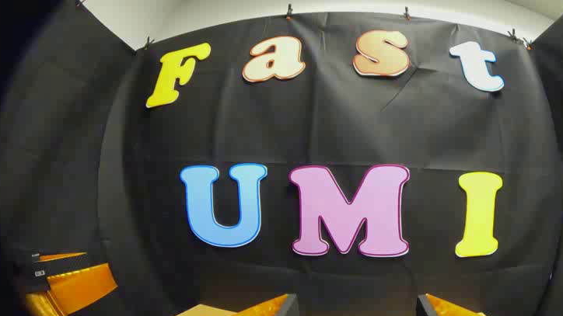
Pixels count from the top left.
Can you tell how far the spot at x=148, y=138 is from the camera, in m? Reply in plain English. Relative to the camera, the spot at x=148, y=138 sits at a depth of 0.924 m.
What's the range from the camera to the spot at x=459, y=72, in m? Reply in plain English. The range from the camera to the spot at x=459, y=72 is 0.691 m.
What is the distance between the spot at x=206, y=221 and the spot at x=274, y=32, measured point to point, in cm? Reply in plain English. Measured point to point, the spot at x=206, y=221 and the spot at x=274, y=32 are 84.9 cm apart.
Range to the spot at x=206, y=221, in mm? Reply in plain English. Measured from the camera, the spot at x=206, y=221 is 807 mm away.
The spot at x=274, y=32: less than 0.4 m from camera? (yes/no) no
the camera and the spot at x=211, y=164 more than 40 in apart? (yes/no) no
